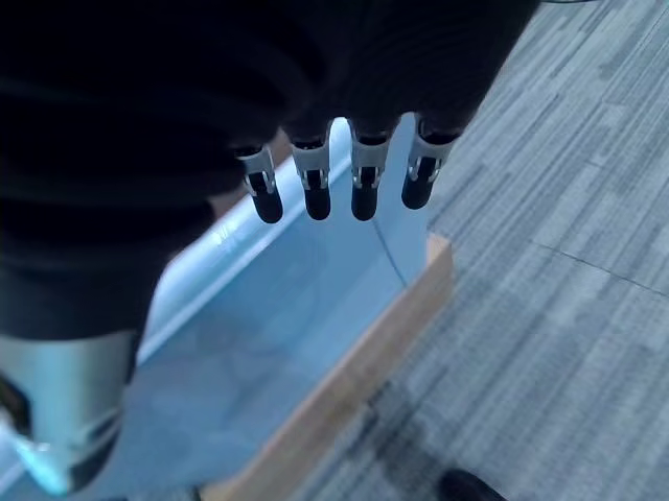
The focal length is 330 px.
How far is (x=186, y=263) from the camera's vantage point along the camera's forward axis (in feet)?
0.766

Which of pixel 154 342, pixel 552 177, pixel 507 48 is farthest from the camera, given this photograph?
pixel 552 177

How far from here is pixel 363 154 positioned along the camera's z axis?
0.135m

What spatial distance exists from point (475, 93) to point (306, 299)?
0.271 meters

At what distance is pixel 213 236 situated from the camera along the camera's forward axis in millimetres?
236

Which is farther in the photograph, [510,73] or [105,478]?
[510,73]

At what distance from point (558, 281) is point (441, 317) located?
227 mm

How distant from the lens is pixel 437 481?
1.774 feet

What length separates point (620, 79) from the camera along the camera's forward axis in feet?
2.694

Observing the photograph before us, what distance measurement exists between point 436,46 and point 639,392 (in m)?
0.692

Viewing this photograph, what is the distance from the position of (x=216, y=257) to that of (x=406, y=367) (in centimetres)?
51.4

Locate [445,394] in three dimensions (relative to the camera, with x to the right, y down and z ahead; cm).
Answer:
(23.0, 23.1, 59.9)

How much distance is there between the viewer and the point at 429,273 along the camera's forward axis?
0.547 meters

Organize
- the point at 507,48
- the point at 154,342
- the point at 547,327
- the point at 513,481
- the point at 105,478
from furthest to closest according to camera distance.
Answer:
the point at 547,327 → the point at 513,481 → the point at 105,478 → the point at 154,342 → the point at 507,48

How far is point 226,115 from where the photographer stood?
6.5 cm

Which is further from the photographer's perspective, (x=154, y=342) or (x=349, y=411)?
(x=349, y=411)

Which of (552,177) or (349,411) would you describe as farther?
(552,177)

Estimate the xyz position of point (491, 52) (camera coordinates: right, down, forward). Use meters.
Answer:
(0.037, -0.046, 0.071)

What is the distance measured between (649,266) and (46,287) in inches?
33.21

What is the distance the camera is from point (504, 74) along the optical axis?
0.962m

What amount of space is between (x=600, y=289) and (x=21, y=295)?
2.587ft

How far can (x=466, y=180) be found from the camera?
2.703ft

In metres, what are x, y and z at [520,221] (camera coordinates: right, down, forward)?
(0.440, -0.099, 0.722)
